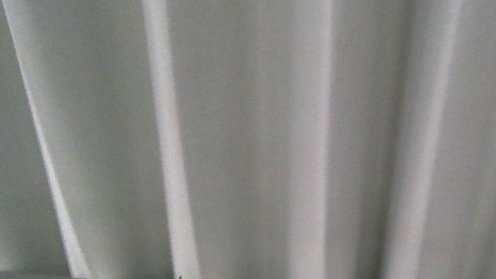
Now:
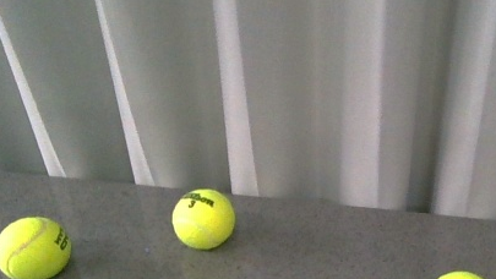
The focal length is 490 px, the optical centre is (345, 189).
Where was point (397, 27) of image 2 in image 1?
[340, 138]
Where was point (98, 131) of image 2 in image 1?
[31, 223]
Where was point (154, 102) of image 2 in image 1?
[92, 199]
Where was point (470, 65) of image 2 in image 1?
[413, 174]
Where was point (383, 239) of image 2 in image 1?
out of view
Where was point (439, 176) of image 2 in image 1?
[384, 271]
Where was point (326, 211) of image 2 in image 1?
out of view
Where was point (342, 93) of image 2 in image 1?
[287, 193]
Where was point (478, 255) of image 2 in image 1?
out of view
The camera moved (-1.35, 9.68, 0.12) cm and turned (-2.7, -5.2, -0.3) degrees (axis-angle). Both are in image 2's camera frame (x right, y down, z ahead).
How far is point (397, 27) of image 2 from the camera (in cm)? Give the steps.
Same point in image 1: (340, 138)
Lens distortion: small
Corrected for the turn = (340, 138) rotated by (2.7, 5.2, 0.3) degrees = (385, 114)
Parallax in y = 114 - 27 = 87 px
Pixels from centre = 114 - 189 = -75 px
Depth = (focal length * move down - pixels from centre * move ahead) / parallax = (490 * 9.68 - (-75) * 0.12) / 87 = (4743.2 - (-9)) / 87 = 4752.2 / 87 = 54.6 cm
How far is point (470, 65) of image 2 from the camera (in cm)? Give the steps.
Same point in image 1: (413, 174)
Lens distortion: small
Corrected for the turn = (413, 174) rotated by (2.7, 5.2, 0.3) degrees = (459, 151)
Parallax in y = 151 - 65 = 86 px
Pixels from centre = 151 - 189 = -38 px
Depth = (focal length * move down - pixels from centre * move ahead) / parallax = (490 * 9.68 - (-38) * 0.12) / 86 = (4743.2 - (-4.56)) / 86 = 4747.76 / 86 = 55.2 cm
